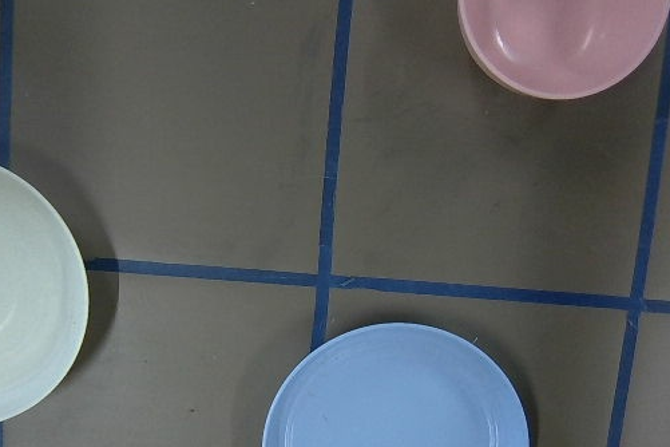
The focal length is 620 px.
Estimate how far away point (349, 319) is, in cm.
47.6
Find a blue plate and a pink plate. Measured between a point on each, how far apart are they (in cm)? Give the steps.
Blue plate: at (397, 440), depth ≈ 48.5 cm
Pink plate: at (548, 43), depth ≈ 43.9 cm
Offset across the image ≈ 30.7 cm
Depth offset = 48.5 - 43.9 = 4.6 cm
Distance = √(offset across the image² + depth offset²) = √(30.7² + 4.6²) = 31.0 cm
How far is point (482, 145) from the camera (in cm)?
45.6
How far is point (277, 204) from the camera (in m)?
0.465
